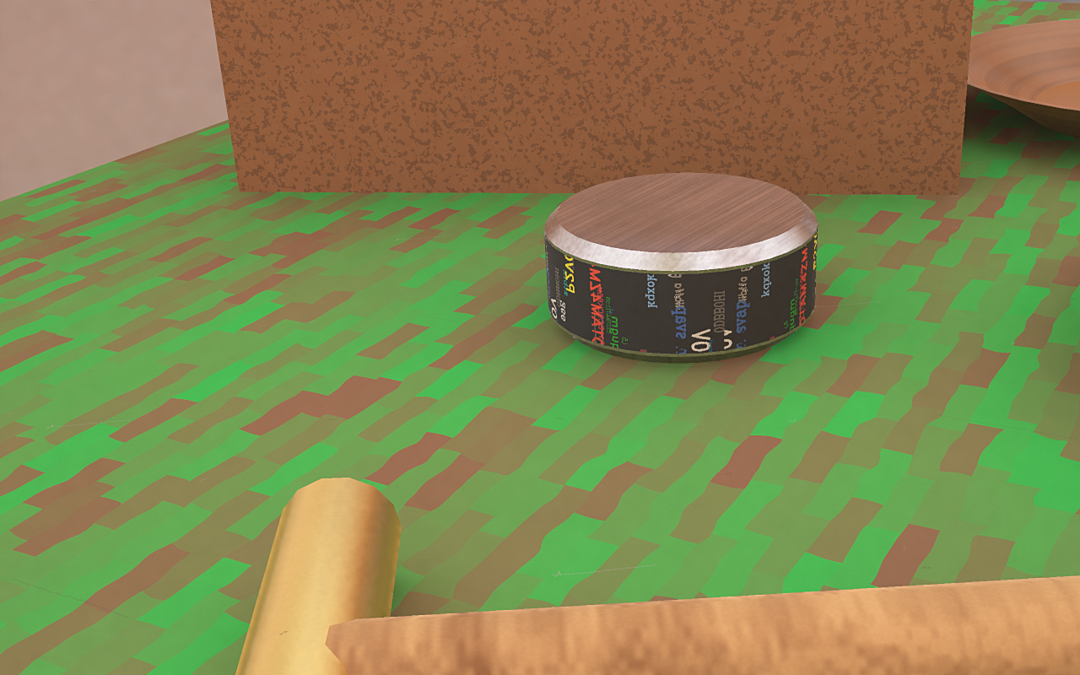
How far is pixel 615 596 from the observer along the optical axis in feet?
0.940

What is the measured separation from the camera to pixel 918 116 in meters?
0.508

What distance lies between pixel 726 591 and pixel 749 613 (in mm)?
50

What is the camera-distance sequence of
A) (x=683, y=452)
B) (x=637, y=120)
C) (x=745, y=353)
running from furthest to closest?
(x=637, y=120), (x=745, y=353), (x=683, y=452)

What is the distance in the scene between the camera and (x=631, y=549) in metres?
0.303

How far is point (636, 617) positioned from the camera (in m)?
0.237

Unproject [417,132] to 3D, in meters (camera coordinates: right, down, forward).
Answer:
(-0.051, -0.085, 0.547)

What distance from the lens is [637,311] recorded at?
384 millimetres

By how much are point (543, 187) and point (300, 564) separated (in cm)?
31.3

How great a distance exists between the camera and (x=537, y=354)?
40.2 cm

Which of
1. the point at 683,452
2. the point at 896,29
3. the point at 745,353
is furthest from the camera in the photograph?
the point at 896,29

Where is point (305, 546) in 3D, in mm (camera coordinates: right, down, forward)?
(-47, 42, 262)

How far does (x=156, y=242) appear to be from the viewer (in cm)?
51.7

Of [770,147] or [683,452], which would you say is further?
[770,147]

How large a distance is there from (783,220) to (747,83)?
0.133 meters

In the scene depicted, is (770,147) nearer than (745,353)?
No

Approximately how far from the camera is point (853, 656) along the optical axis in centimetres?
23.1

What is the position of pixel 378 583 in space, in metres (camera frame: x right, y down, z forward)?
(-0.032, 0.049, 0.261)

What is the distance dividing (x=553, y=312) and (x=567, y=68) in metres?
0.149

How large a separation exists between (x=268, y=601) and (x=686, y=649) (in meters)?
0.080

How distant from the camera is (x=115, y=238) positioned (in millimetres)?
524

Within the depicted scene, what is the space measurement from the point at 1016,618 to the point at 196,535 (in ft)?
0.616

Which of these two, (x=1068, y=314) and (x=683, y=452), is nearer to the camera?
(x=683, y=452)
